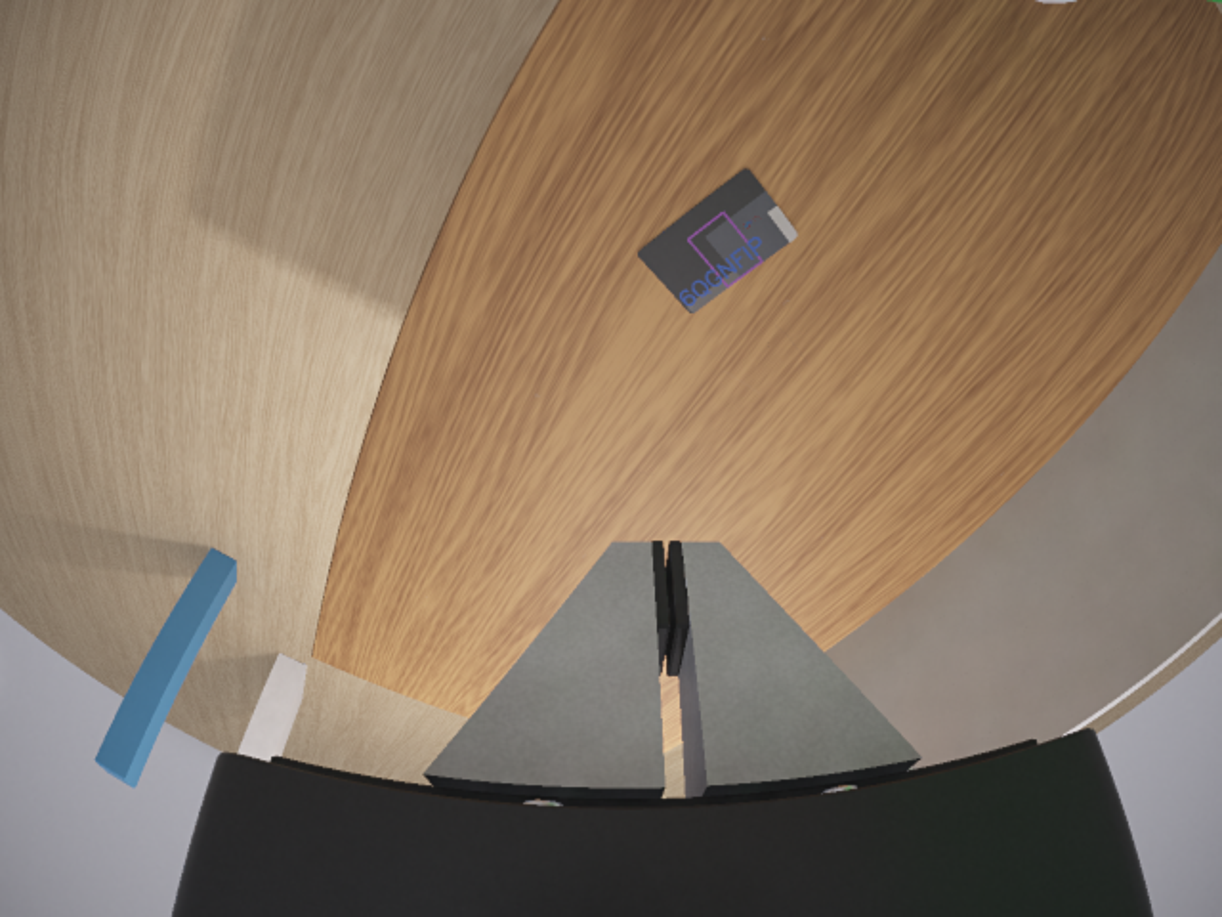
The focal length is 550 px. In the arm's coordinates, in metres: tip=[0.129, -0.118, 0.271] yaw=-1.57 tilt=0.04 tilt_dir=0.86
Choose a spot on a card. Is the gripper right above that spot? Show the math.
Card: at (718, 241)
Where the gripper would land: (644, 229)
Offset right in the image ≈ 0.045 m
Offset up in the image ≈ -0.006 m
Image right, in the arm's axes = (cos(yaw), sin(yaw)) = (cos(-1.57), sin(-1.57)) = (0.001, -1.000)
Image up, in the arm's axes = (-sin(yaw), cos(yaw)) = (1.000, 0.001)
Move = offset right × image right + offset up × image up = 0.045 × (0.001, -1.000) + (-0.006) × (1.000, 0.001) = (-0.006, -0.045) m
Goal = tip + move = (0.129, -0.118) + (-0.006, -0.045) = (0.123, -0.163) m
Length of the move = √((-0.006)² + (-0.045)²) = 0.045 m
Lined up (within 0.02 m)? 0.045 ≥ 0.02, so no
